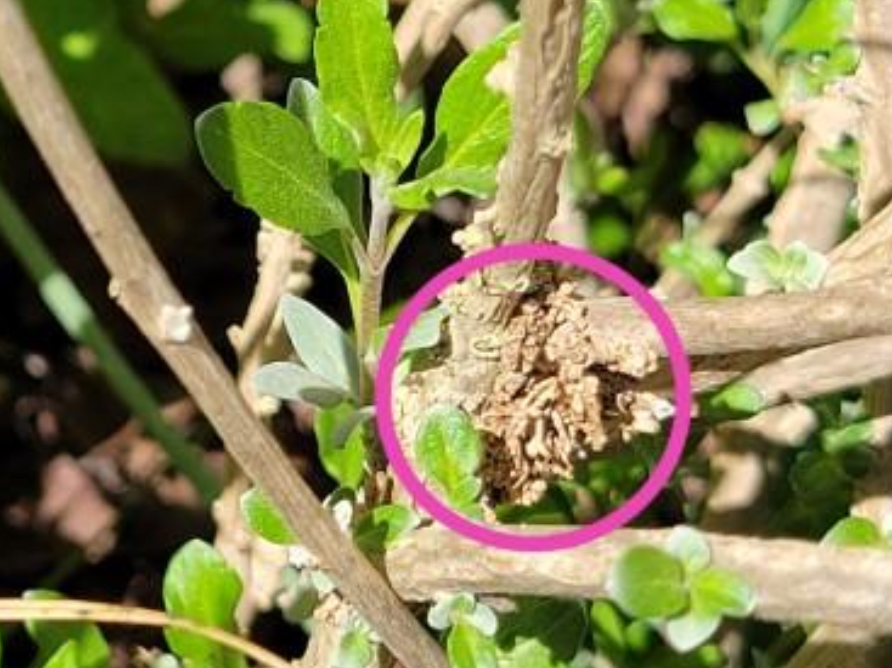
estimated width of the brown clump on stem seen at (557, 397) ... 23 mm
depth to the brown clump on stem seen at (557, 397) ... 350 mm
